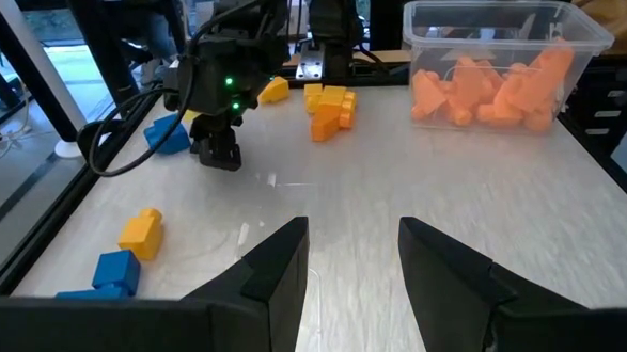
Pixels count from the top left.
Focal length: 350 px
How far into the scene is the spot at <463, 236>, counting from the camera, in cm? 39.5
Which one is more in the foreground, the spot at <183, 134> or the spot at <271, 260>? spot at <271, 260>
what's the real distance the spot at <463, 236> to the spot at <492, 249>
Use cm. 3.3
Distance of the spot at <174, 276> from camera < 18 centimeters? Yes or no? no
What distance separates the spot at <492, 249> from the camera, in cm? 38.0
